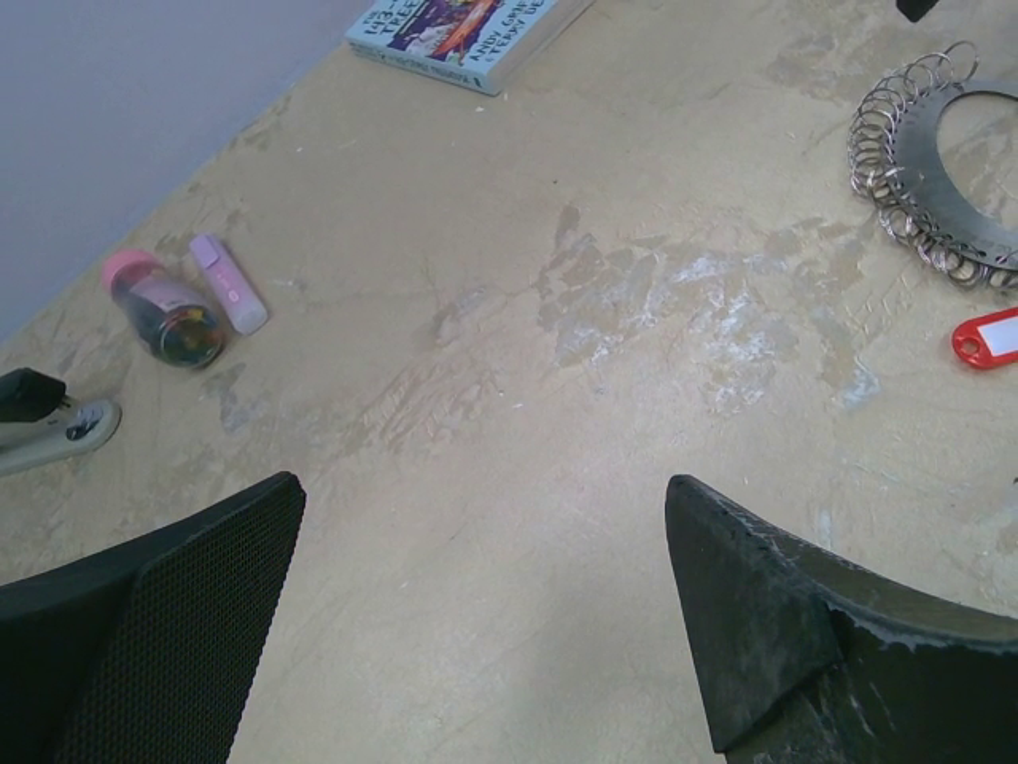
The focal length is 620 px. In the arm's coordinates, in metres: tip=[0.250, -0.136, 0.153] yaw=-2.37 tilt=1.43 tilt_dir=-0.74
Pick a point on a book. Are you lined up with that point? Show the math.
Book: pixel (471, 43)
Where the gripper would land if lowered straight down: (606, 620)
Gap right in the image ≈ -0.062 m
Gap up in the image ≈ 0.429 m
Image right, in the arm's axes = (cos(yaw), sin(yaw)) = (cos(-2.37), sin(-2.37)) = (-0.717, -0.697)
Image up, in the arm's axes = (-sin(yaw), cos(yaw)) = (0.697, -0.717)
Move = gap right × image right + gap up × image up = -0.062 × (-0.717, -0.697) + 0.429 × (0.697, -0.717) = (0.343, -0.264) m
Goal = tip + move = (0.250, -0.136) + (0.343, -0.264) = (0.593, -0.400) m
Distance to move = √(0.343² + (-0.264)²) = 0.433 m
Lined up (within 0.02 m)? 0.433 ≥ 0.02, so no
